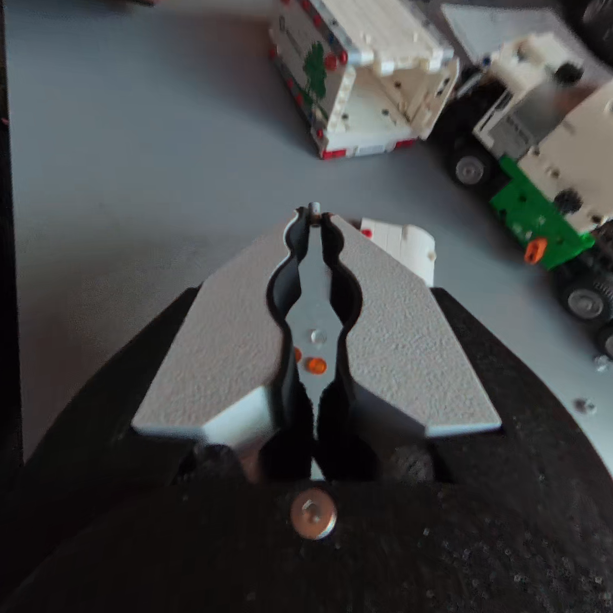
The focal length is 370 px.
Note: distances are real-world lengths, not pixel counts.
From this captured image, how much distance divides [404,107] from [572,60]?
99 millimetres

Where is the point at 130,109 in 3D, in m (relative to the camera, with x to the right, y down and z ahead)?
(-0.100, -0.114, 0.201)

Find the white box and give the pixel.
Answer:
(356,79)

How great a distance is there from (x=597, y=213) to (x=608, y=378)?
0.347ft

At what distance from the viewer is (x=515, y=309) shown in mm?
230

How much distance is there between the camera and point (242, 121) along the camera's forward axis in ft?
0.717

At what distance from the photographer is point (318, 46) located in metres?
0.188

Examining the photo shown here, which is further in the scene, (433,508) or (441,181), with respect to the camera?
(441,181)

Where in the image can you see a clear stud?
(316, 336)

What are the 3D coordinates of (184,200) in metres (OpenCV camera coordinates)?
(-0.064, -0.058, 0.194)

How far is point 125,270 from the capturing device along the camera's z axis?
0.176 meters

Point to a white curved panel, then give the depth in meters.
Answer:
(402, 243), 0.207 meters

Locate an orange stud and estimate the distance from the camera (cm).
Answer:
(316, 365), 18.5 cm

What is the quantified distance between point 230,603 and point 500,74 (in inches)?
9.61

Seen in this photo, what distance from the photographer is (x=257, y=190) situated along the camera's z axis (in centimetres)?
20.7

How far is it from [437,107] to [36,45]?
23.5 centimetres

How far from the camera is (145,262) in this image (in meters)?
0.180

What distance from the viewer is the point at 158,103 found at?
20.7 centimetres

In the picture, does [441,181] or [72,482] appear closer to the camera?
[72,482]

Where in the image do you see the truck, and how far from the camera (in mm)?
[573, 176], 188 mm

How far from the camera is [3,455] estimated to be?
0.747ft

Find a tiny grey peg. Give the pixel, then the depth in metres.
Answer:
[313, 207], 0.142 metres
